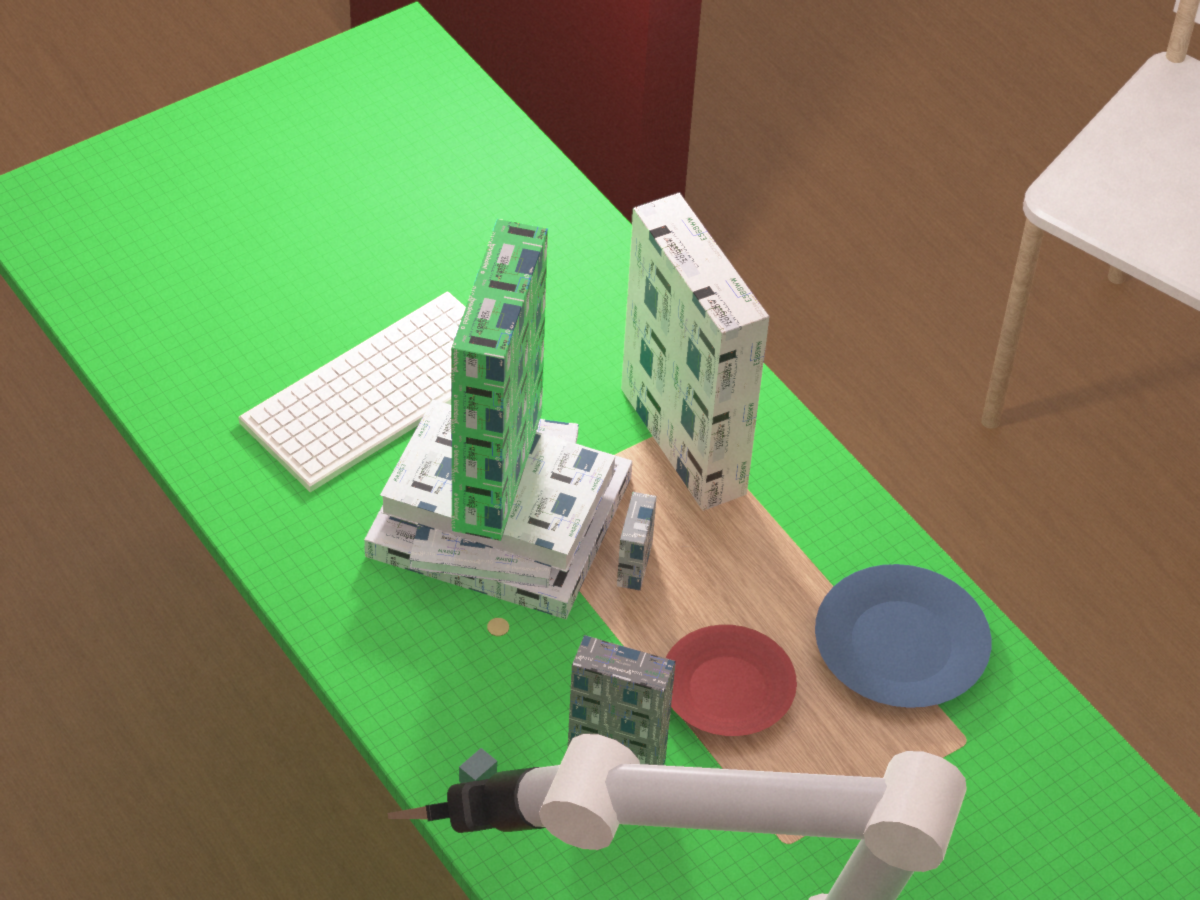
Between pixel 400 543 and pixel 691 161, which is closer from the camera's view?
pixel 400 543

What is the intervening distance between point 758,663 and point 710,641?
0.181ft

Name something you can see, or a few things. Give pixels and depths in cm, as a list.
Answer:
- plate (731, 680): 283.1 cm
- keyboard (360, 396): 305.0 cm

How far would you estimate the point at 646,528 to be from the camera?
2.86 metres

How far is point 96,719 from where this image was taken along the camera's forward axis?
3.66m

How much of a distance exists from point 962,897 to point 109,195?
133.5cm

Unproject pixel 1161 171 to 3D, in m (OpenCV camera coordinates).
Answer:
(0.776, -0.385, 3.757)

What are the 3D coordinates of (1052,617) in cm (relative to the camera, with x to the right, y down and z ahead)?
(63.7, 23.6, 383.0)

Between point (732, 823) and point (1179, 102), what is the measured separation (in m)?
1.87

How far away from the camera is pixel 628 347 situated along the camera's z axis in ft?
9.91

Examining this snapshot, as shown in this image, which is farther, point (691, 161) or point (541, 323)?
point (691, 161)

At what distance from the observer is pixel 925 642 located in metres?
2.87

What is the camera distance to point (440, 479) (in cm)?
289.4

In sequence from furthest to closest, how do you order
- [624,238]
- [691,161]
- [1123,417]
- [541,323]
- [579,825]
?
[691,161] → [1123,417] → [624,238] → [541,323] → [579,825]

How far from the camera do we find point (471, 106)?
3.38 meters

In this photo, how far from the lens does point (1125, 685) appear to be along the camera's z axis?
376.0 cm

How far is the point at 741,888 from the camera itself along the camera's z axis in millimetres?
2676

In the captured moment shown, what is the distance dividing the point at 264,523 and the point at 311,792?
751mm
